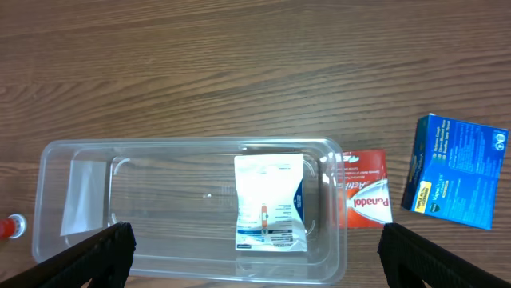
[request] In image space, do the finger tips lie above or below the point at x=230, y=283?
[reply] Above
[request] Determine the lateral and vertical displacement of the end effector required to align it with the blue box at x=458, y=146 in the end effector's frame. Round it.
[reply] 22 cm right, then 5 cm down
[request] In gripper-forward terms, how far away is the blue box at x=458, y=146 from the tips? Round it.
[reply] Around 18 cm
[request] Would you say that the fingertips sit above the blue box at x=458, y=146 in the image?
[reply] No
